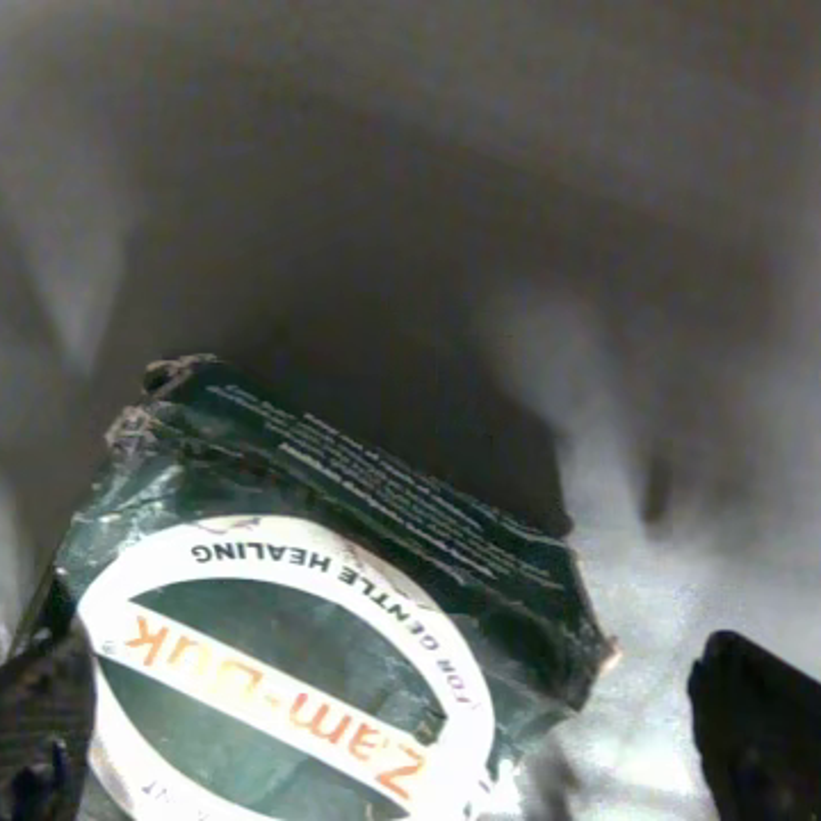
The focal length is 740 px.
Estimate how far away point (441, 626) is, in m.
0.095
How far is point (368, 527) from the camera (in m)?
0.094
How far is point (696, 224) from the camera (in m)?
0.105
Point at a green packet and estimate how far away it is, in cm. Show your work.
Pixel: (347, 637)
Edges: (64, 541), (510, 776)
Span in the image = sqrt((510 - 64)**2 + (776 - 541)**2) = 504 px
True span ~ 6.6 cm
Depth = focal length * true span / span in the image = 740 * 6.6 / 504 = 9.7 cm
